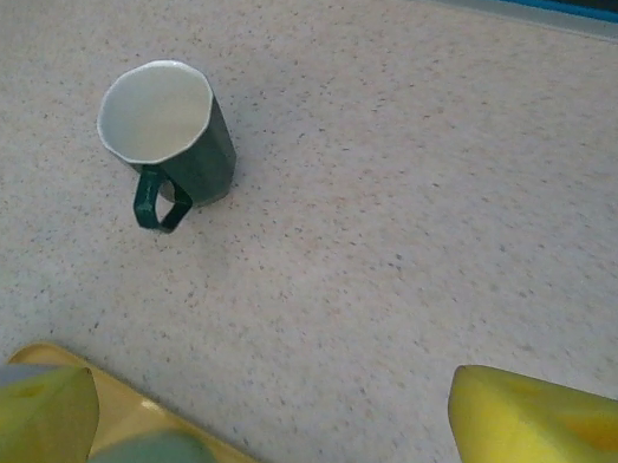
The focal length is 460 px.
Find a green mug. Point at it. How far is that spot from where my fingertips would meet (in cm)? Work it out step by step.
Where the fingertips would meet: pixel (272, 390), depth ~ 9.3 cm
Green mug: pixel (162, 124), depth ~ 34.1 cm
Forward = object depth - fingertip depth = 34.1 - 9.3 = 24.8 cm
Right of the fingertips ~ -7.7 cm
Down from the fingertips ~ -10.4 cm
Straight-line distance = sqrt(forward**2 + right**2 + down**2) = sqrt(24.8**2 + (-7.7)**2 + (-10.4)**2) = 28.0 cm
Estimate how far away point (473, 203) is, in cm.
37.0
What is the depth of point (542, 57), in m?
0.41
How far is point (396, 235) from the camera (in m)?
0.37
